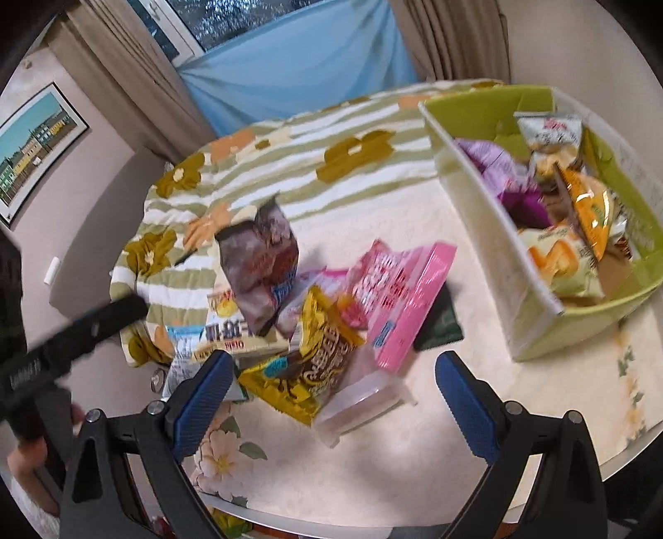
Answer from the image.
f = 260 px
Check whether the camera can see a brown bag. Yes
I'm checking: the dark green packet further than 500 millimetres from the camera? No
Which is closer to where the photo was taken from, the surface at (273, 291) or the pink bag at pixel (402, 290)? The pink bag at pixel (402, 290)
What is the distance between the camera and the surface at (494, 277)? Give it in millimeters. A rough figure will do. 199 millimetres
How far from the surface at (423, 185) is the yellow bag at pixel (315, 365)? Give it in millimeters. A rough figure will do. 268 millimetres
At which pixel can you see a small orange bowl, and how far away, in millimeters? I can't find the small orange bowl in this picture.
